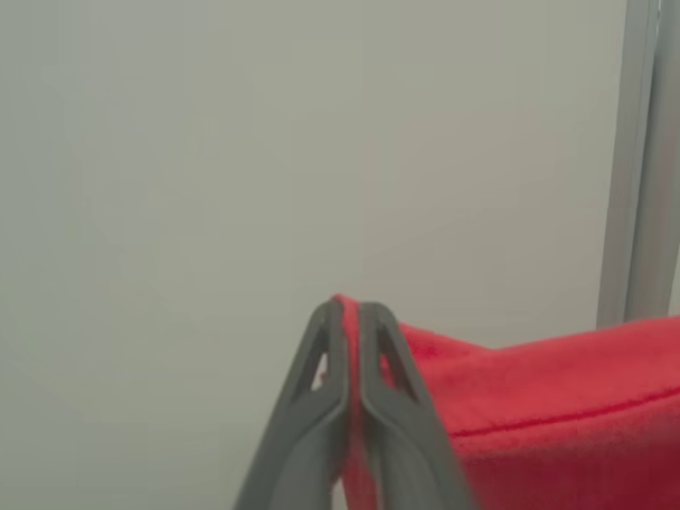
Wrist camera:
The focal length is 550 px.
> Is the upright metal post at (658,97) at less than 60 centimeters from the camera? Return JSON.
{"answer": true}
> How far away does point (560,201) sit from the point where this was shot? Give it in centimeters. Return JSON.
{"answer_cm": 43.3}
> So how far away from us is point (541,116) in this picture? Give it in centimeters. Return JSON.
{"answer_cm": 41.0}
